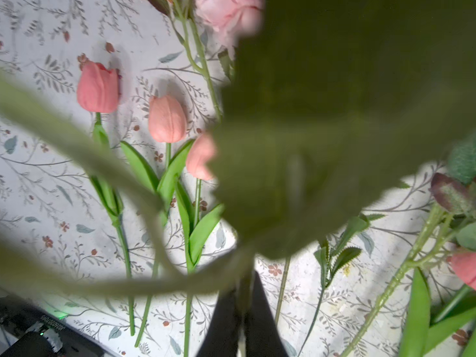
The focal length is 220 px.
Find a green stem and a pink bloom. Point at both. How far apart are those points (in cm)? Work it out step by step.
Green stem: at (437, 211), depth ~ 16.9 cm
Pink bloom: at (97, 85), depth ~ 21.0 cm
Gap in the image plane ~ 30.8 cm
Depth gap = 21.0 - 16.9 = 4.1 cm
Straight-line distance = sqrt(gap in the image plane**2 + depth gap**2) = sqrt(30.8**2 + 4.1**2) = 31.1 cm
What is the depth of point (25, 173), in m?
0.301
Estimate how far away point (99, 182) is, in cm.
25.4
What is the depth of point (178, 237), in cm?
26.1
